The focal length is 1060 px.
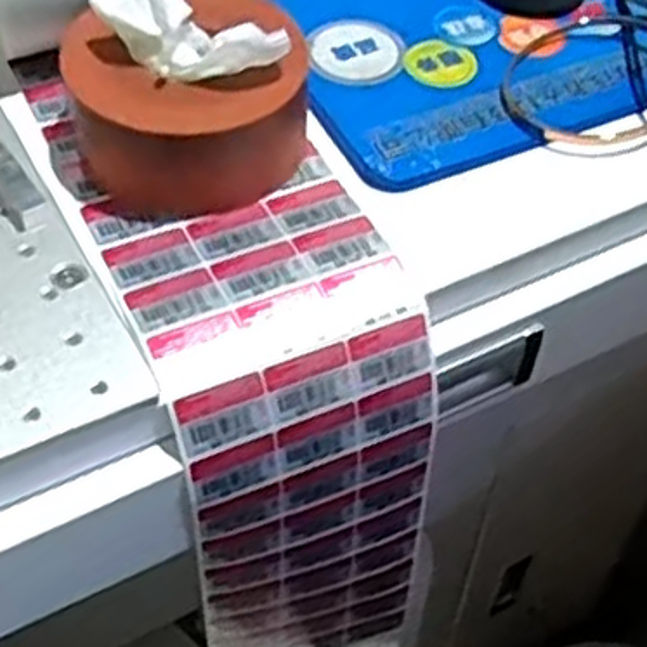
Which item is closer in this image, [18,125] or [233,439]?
[233,439]

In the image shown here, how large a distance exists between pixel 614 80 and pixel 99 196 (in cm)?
24.6

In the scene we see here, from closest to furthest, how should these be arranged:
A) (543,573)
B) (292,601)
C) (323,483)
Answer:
(323,483), (292,601), (543,573)

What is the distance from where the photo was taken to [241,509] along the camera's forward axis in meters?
0.426

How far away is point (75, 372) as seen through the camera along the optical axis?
0.385 meters

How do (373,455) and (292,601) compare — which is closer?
(373,455)

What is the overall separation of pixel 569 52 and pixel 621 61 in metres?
0.025

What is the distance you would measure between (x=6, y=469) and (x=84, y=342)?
0.055m

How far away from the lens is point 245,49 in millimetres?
415

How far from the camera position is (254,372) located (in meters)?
0.396

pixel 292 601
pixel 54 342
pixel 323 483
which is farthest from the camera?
pixel 292 601

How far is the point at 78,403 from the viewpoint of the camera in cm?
37.8

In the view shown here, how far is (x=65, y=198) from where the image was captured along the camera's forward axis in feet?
1.458

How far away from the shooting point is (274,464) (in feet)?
1.367

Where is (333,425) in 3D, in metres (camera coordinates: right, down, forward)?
(0.004, 0.041, 0.420)

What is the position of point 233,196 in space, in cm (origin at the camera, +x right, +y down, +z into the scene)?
(-3.7, -5.2, 44.0)

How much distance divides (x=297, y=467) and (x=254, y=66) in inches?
6.24

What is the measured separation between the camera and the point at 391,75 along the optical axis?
50.5 centimetres

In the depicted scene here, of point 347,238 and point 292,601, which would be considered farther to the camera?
point 292,601

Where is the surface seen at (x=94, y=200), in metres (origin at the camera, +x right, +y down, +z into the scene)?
(-0.095, -0.051, 0.446)

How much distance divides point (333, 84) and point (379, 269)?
11.4cm

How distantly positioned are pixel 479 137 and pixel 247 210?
11.2 centimetres

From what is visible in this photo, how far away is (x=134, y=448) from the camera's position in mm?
386
